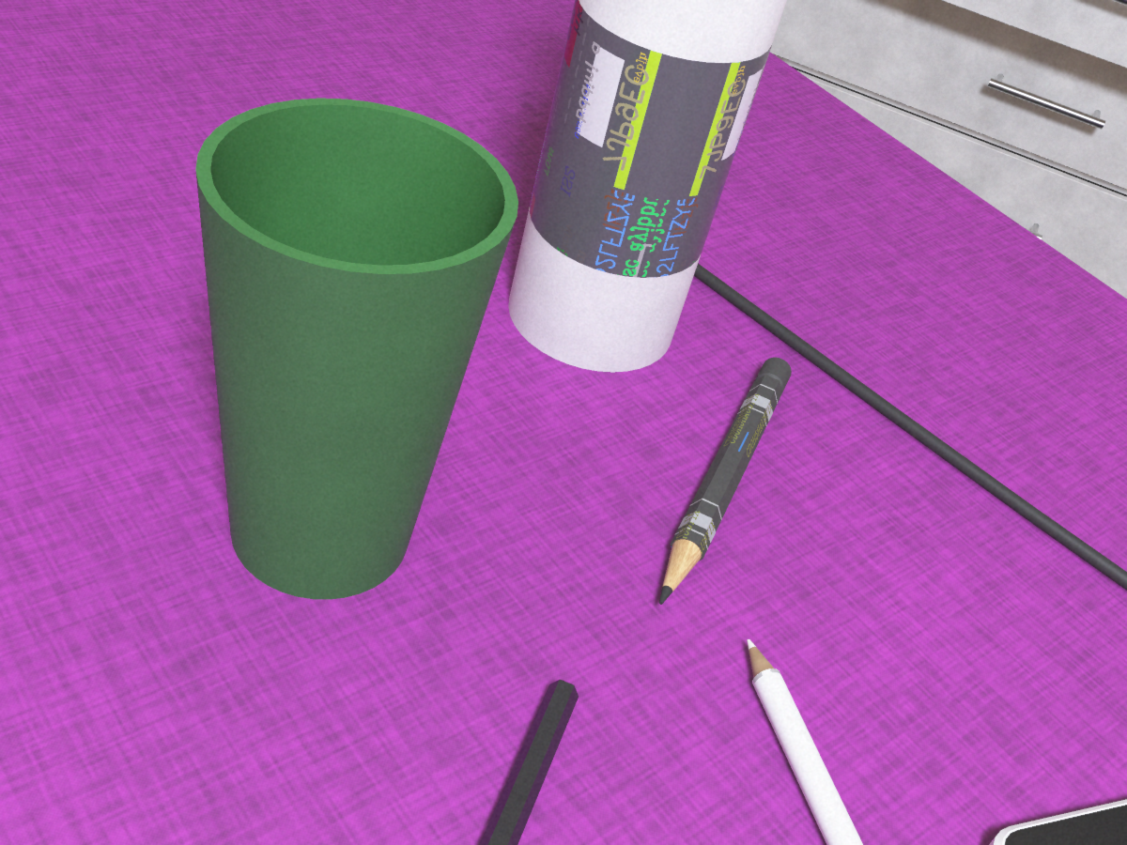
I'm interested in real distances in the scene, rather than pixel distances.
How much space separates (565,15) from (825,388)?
0.944 feet

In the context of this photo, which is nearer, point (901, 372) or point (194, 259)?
point (194, 259)

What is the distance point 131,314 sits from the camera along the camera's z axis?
1.294ft

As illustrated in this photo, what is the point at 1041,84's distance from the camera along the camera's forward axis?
1518 millimetres

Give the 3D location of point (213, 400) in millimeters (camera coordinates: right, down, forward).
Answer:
(-105, -7, 373)

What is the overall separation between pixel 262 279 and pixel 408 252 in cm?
6.7

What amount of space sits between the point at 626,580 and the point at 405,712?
79 mm

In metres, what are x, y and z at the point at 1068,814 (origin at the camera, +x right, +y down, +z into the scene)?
(0.129, 0.100, 0.316)

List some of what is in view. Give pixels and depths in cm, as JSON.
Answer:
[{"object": "cup", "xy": [341, 334], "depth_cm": 25.7}]

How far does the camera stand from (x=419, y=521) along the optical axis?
35.4 cm

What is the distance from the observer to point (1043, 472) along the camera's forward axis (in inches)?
17.01

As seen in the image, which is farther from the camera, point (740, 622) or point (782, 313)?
point (782, 313)

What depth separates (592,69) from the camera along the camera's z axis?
36.1cm

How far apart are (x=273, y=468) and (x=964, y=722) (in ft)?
0.65

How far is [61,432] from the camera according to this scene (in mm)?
351

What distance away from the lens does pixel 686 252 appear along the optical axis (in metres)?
0.40

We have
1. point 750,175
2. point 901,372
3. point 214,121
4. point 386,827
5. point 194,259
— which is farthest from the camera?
point 750,175

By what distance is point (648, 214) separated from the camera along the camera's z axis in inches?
15.00
